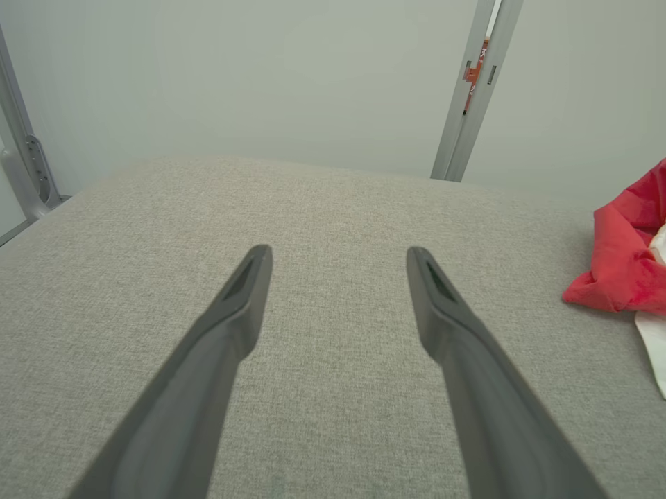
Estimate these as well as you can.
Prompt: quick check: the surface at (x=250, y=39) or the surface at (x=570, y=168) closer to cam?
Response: The surface at (x=250, y=39).

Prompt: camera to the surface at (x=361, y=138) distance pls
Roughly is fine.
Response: 0.74 metres.

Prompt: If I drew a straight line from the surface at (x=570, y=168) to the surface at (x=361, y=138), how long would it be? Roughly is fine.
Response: 0.48 metres.

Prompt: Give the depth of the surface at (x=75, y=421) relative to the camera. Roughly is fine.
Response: 0.17 metres.

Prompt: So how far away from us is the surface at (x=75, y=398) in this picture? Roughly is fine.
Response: 0.18 metres.

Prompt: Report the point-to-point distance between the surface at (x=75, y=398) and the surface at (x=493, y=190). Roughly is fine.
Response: 0.48 metres.

